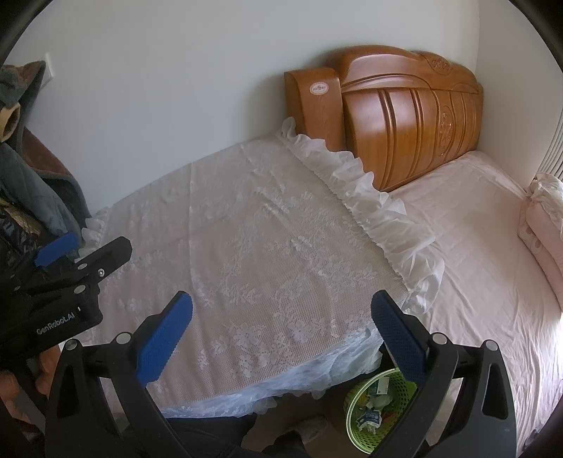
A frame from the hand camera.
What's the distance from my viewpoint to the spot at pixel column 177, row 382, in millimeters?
About 234 mm
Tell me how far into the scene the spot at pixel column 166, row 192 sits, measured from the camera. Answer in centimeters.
About 51 cm
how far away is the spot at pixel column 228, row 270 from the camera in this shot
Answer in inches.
About 13 in
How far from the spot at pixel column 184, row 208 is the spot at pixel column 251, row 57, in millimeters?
About 440 mm
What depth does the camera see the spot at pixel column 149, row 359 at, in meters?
About 0.06 m
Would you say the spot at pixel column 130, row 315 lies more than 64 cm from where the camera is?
No
